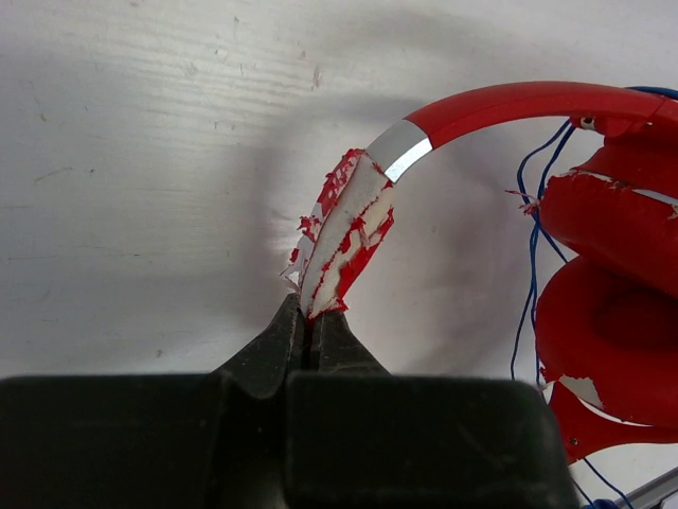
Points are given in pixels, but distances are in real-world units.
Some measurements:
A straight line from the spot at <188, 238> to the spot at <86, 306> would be 0.041 m long.
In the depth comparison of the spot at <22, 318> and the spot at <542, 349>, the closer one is the spot at <22, 318>.
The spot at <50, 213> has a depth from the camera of 0.128 m.
